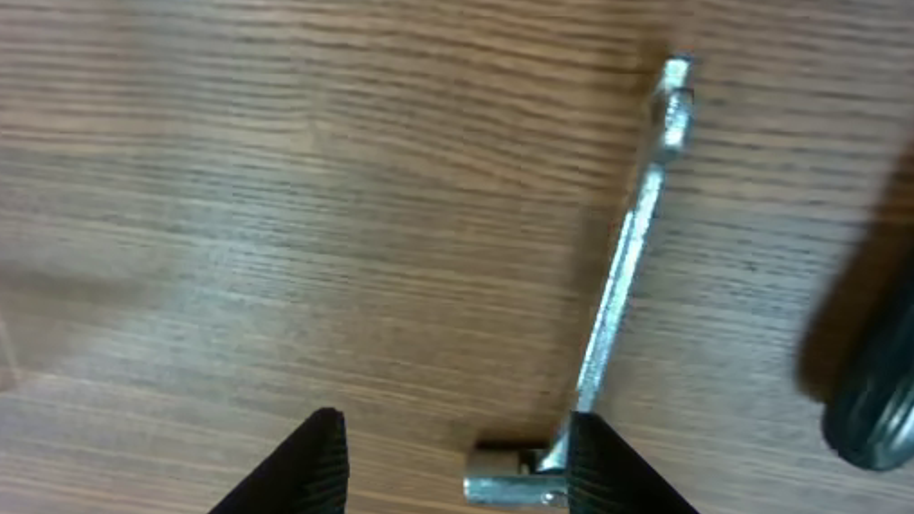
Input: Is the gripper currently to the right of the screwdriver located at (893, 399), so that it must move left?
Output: Nope
